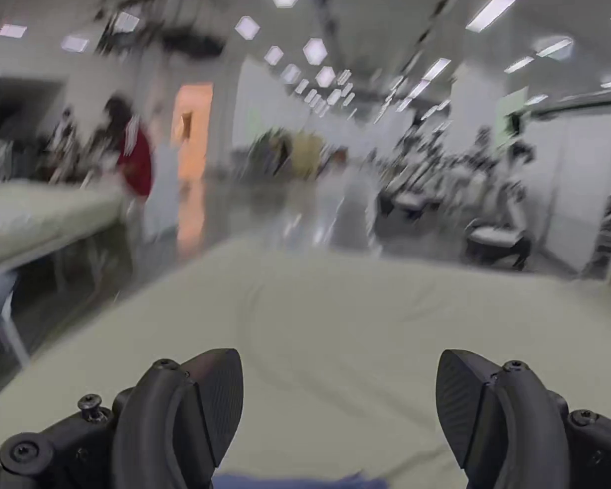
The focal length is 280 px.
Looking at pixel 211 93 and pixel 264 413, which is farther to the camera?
pixel 211 93

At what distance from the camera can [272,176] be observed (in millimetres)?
7341

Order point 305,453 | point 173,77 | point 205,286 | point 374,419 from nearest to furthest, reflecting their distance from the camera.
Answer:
point 305,453 → point 374,419 → point 205,286 → point 173,77

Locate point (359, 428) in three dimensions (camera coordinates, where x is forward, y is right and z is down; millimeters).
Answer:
(380, 76, 291)

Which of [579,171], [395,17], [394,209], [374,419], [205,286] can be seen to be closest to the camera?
[374,419]

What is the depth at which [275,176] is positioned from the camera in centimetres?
741.7

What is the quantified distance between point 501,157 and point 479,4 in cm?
528.7

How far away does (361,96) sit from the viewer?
7449 millimetres

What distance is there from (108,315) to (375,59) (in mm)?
8800

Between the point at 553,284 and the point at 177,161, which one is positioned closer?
the point at 553,284

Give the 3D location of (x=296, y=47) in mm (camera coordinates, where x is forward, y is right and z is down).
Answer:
(6868, -428, -5663)

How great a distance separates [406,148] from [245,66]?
5151 millimetres

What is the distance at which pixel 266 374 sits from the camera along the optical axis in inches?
19.45

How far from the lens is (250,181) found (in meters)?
6.877

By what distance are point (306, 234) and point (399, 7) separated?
21.684 feet

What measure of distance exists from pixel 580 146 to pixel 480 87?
3.658 meters

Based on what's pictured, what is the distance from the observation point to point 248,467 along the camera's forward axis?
1.010 feet

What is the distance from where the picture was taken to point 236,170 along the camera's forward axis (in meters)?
7.164

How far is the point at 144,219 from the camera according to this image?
205.6 cm

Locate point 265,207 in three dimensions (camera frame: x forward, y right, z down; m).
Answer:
(4.459, -0.640, -0.589)

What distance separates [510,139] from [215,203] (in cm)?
420.0

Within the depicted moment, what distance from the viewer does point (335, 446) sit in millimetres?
349

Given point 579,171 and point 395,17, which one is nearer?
point 579,171
